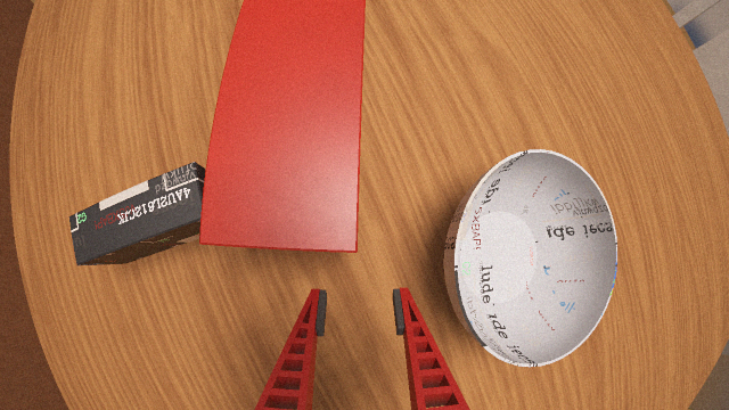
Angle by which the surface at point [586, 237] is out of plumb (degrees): 20
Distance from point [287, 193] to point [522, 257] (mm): 157
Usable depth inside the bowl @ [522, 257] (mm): 52
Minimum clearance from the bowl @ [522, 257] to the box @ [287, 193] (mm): 42
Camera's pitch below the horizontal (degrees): 80
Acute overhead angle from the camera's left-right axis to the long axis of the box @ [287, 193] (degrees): 88
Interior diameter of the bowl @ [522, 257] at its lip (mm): 108
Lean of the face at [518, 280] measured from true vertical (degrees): 90
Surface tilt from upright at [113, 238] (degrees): 90
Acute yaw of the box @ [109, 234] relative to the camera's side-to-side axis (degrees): 19
